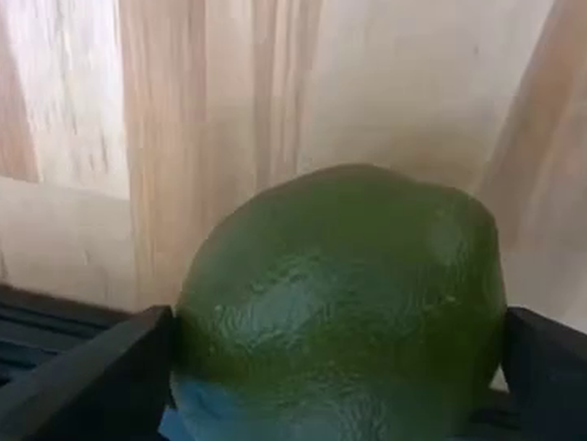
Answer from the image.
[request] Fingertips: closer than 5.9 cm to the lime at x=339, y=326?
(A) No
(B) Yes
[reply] B
